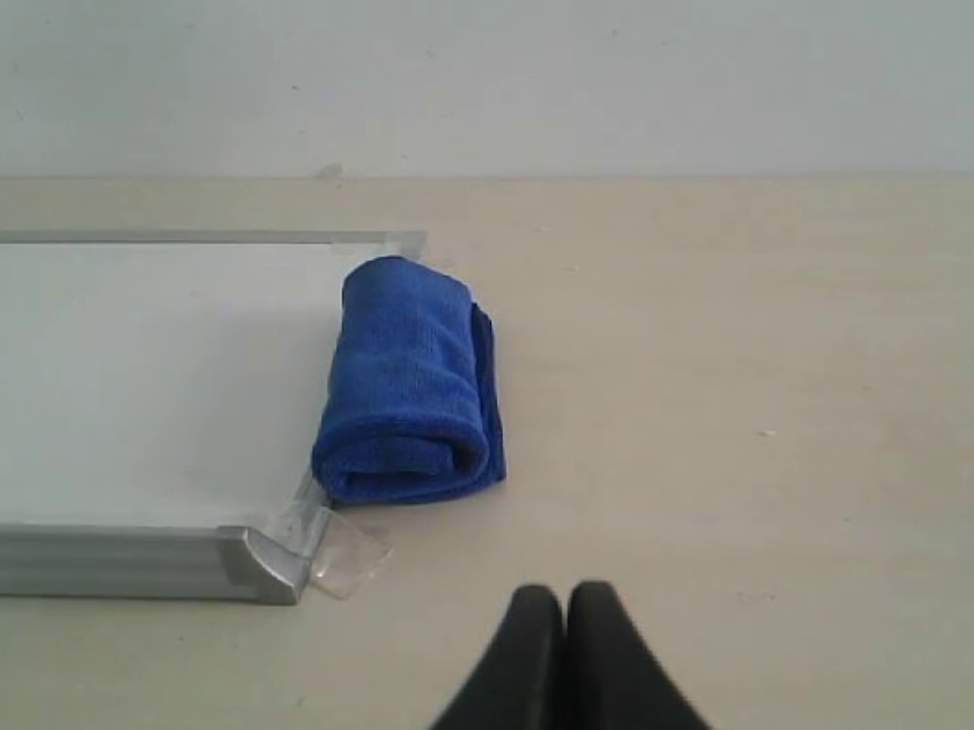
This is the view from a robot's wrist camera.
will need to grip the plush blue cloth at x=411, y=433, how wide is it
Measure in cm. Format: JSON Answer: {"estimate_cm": 7.8}
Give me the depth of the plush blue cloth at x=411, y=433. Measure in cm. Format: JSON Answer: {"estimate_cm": 37.0}
